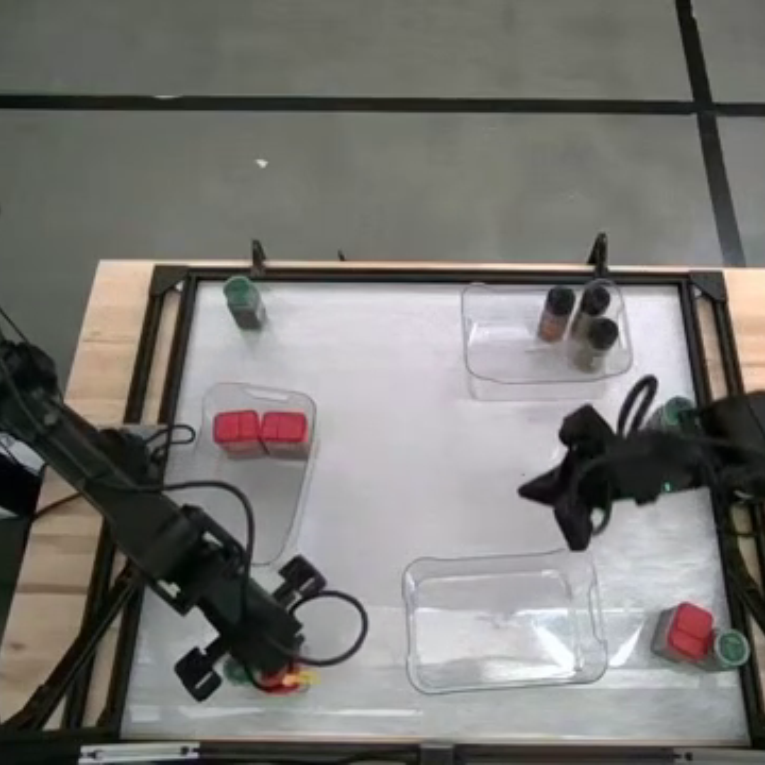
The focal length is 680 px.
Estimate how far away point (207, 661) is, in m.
0.717
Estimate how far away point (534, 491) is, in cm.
78.0
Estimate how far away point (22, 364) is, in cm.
68.0
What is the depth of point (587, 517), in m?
0.691
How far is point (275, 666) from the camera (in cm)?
68.0
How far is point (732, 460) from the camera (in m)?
0.653
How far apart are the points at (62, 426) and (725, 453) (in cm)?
63.2
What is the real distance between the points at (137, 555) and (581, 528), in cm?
42.2
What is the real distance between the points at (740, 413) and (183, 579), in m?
0.566
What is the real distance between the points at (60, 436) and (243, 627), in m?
0.245
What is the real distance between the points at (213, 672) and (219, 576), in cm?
14.1
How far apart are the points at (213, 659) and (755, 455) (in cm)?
59.5
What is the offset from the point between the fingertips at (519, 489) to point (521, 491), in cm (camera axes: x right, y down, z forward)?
0.2, 0.2, -0.6
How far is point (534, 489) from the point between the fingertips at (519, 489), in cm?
2.7
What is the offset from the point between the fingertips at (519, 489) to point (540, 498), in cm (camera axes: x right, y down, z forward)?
2.1, 0.6, -2.1
